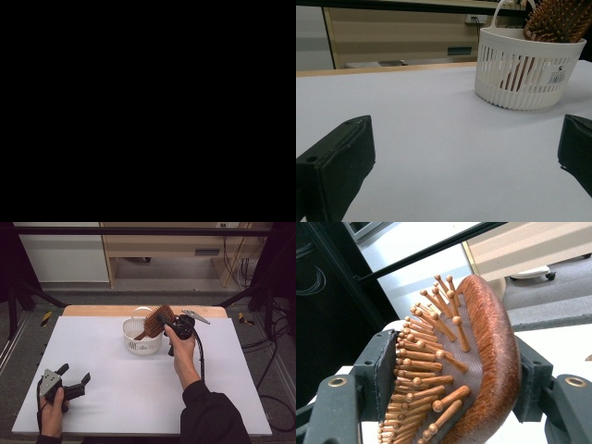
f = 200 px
1. Compute the depth of the hairbrush seen at (462, 375) in camera coordinates. I need it in millimetres. Answer in JSON.
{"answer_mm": 84}
2. From where the camera is, is pixel (518, 299) the more distant one compared to pixel (341, 256)? Answer in JSON.
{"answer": true}
3. If you stretched a string from pixel (534, 375) straight to the hairbrush seen at (462, 375), how long would it be in millimetres? Answer in JSON.
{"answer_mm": 27}
4. Tell me the distance between the camera and pixel (534, 375). I need it in millimetres. Answer in JSON.
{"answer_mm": 77}
5. So how far away from us is pixel (299, 293) in this picture in millimetres? Answer in JSON.
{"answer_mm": 1177}
6. Tell me the distance between the camera and pixel (343, 435). I need it in millimetres. Answer in JSON.
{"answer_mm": 47}
7. What's the z-distance of pixel (366, 232) from the camera in millimetres? Answer in JSON.
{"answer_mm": 1342}
